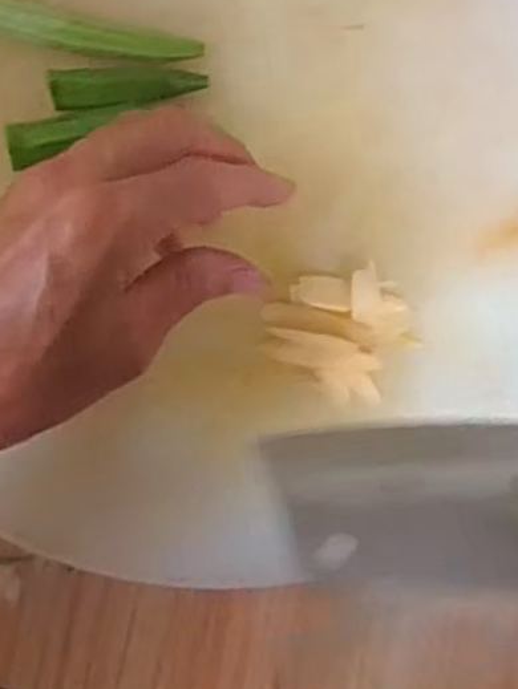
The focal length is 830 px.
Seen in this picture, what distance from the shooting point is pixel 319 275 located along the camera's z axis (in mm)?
348

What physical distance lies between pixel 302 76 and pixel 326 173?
46mm

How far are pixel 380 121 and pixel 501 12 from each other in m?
0.075

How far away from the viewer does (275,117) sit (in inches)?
13.93

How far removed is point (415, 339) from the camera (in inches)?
13.78

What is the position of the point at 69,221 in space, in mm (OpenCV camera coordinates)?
(-58, -38, 252)

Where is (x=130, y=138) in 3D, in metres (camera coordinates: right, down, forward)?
(-0.045, -0.072, 0.283)

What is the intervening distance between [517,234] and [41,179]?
201 mm

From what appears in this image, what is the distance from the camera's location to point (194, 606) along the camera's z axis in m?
0.375

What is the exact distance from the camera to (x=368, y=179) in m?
0.355

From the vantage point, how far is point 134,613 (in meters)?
0.377

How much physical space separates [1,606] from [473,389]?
0.719 ft

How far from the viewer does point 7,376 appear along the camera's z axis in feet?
0.845

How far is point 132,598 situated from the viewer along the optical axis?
0.377 metres

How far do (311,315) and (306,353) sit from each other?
0.016m

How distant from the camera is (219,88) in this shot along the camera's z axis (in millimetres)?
352

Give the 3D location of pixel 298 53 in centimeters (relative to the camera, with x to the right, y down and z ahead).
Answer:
(1.8, -13.1, 35.8)
